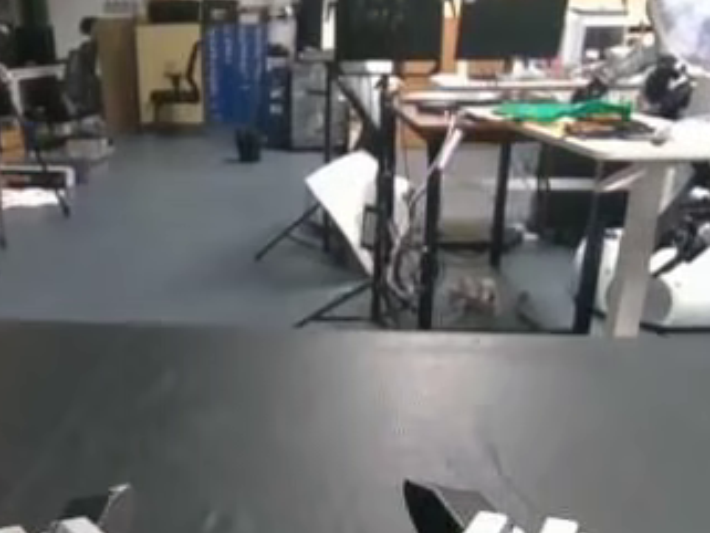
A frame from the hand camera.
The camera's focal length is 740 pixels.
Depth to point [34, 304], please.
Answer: 2.83 m
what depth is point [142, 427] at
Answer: 0.44 m
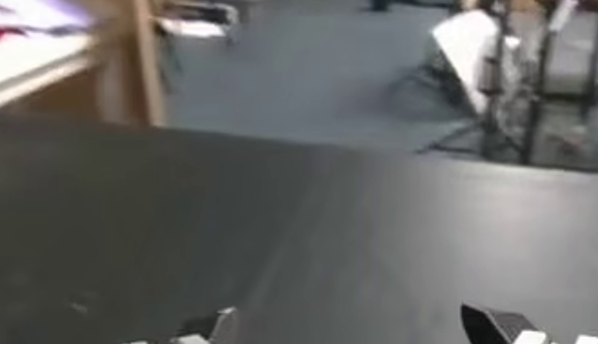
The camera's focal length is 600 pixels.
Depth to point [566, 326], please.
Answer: 0.37 m
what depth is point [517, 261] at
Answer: 0.44 m
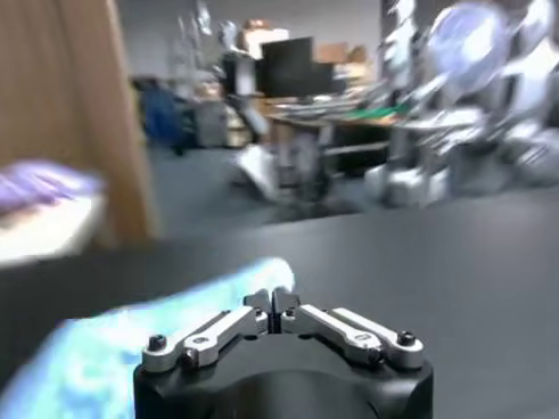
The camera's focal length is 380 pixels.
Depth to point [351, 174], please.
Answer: 4.00 m
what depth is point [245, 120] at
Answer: 3.82 m
